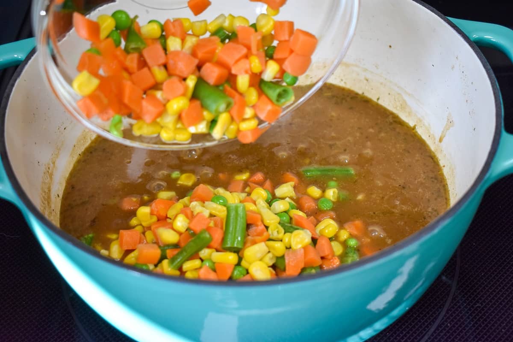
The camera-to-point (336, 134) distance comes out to 51.0 cm.
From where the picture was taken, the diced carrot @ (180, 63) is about 40.6 cm away.
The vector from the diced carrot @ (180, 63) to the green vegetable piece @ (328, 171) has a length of 12.2 cm.
